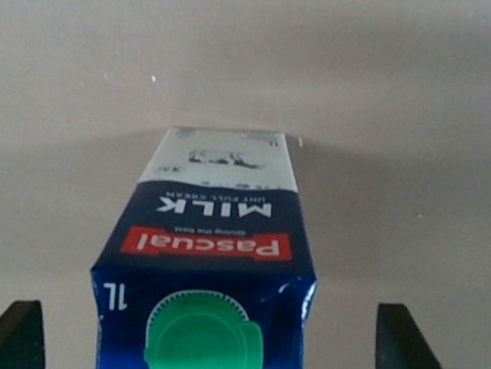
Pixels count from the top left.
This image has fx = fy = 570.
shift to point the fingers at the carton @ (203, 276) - 0.3 cm left and 1.2 cm up
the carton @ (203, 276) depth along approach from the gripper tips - 1.6 cm
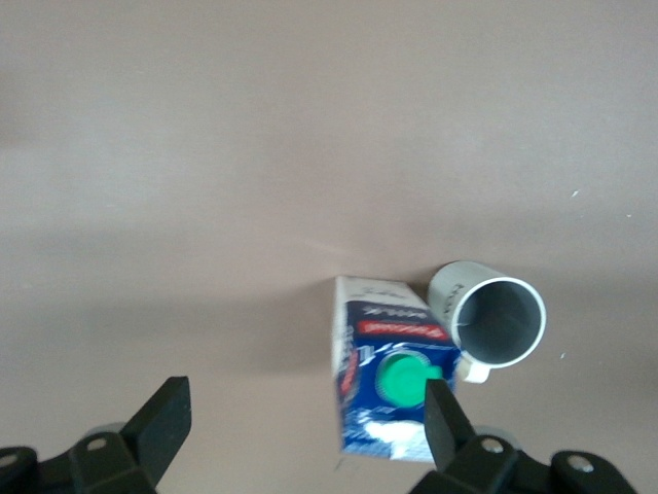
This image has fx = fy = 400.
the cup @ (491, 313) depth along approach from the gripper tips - 25.9 cm
